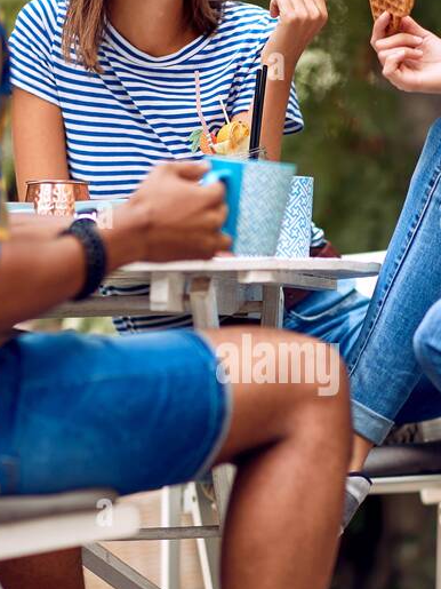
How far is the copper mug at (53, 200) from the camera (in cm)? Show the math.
Edge pixels: (25, 199), (89, 197)
Actual size ≈ 9.4 cm
Size in the image = √((89 − 25)² + (199 − 197)²) = 64 px
Focal length ≈ 1790 px
Depth = focal length × actual size ÷ size in the image = 1790 × 9.4 ÷ 64 = 262.9 cm
